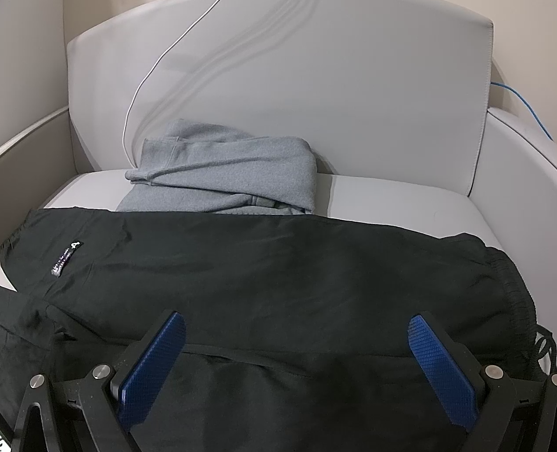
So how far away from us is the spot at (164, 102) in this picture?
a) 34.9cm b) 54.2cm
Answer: b)
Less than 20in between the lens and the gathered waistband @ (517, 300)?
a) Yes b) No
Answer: a)
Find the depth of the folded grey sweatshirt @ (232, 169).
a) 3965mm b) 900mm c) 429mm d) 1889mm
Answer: c)
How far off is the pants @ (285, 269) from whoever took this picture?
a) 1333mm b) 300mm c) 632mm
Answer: b)
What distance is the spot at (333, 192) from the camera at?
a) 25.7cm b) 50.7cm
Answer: b)
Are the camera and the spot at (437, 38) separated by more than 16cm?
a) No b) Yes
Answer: b)
